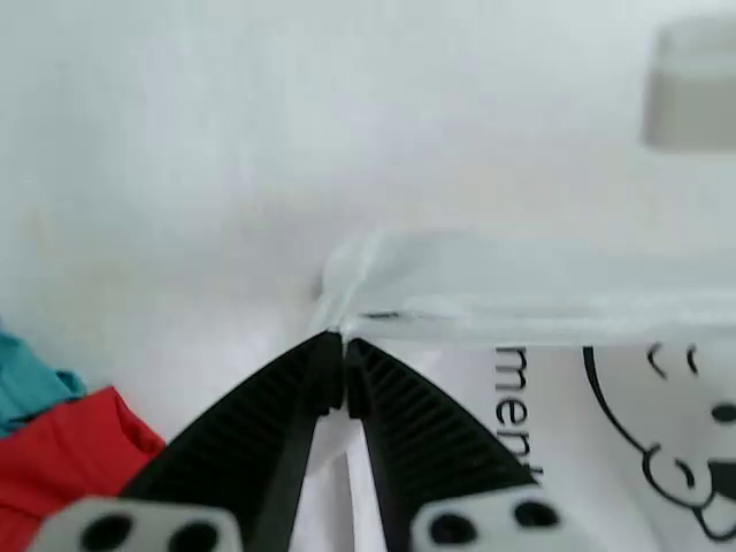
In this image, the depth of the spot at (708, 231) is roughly 0.215 metres.
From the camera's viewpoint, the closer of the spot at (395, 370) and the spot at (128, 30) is the spot at (395, 370).
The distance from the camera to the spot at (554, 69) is 0.226 metres.
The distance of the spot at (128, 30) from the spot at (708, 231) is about 0.280 metres.
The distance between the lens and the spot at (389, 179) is 0.234 metres.
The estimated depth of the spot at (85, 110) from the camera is 0.257 metres.
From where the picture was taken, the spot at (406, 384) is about 0.113 metres away.
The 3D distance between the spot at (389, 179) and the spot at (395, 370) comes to 0.133 metres.
